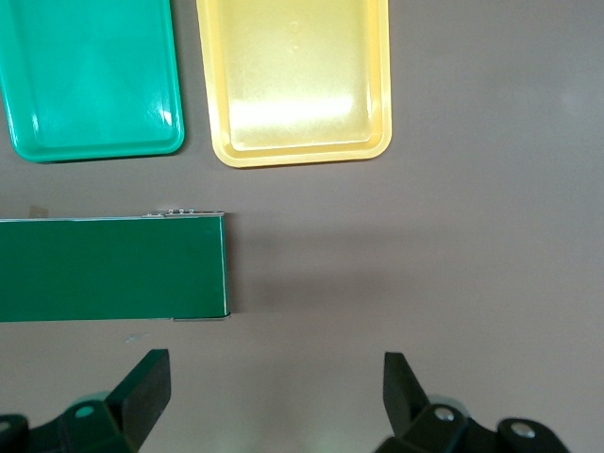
viewer distance to the spot at 364,116: 558 mm
distance camera to the yellow tray @ 293,81: 547 mm
depth to the spot at 109,176: 565 mm
est. distance the long dark-green conveyor belt @ 108,269 to the yellow tray @ 293,81: 387 mm
the long dark-green conveyor belt @ 108,269 depth estimate: 522 mm
the spot at 224,327 → the spot at 109,176 length: 303 mm
camera-to-spot at 140,294 distance: 529 mm
